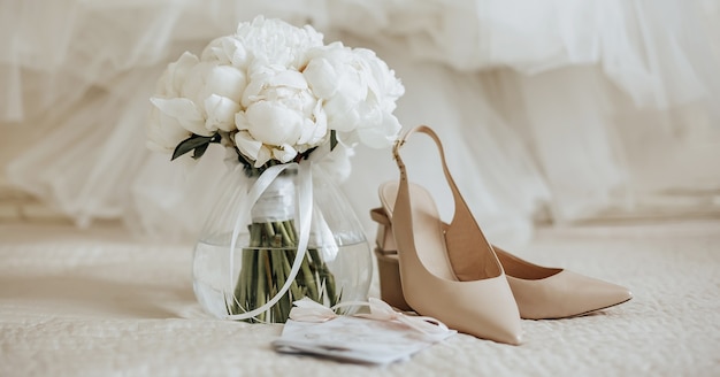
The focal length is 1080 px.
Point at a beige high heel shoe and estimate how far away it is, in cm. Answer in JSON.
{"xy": [520, 278], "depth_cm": 107.0}
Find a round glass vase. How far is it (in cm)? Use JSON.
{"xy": [277, 249], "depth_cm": 100.8}
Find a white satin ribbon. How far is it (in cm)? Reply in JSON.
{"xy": [375, 314], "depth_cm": 96.9}
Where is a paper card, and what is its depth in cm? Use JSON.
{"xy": [355, 339], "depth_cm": 90.0}
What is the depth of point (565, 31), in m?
1.36
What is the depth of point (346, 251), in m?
1.04
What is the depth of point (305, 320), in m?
0.96
